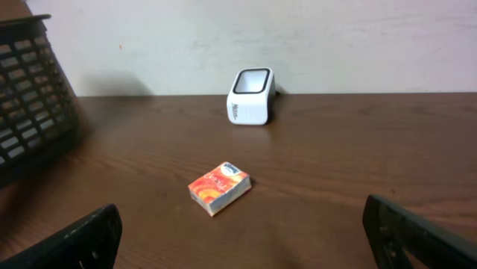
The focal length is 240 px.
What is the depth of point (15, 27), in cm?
43.5
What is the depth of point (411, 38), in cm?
46.6
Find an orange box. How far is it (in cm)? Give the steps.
Location: (219, 187)
Endpoints: (198, 202), (241, 171)
Size in pixels = √((241 − 198)² + (202 − 171)²) = 53 px
True size ≈ 7.2 cm
Distance from the camera = focal length × true size / size in pixels = 240 × 7.2 / 53 = 32.6 cm
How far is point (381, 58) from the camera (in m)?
0.504
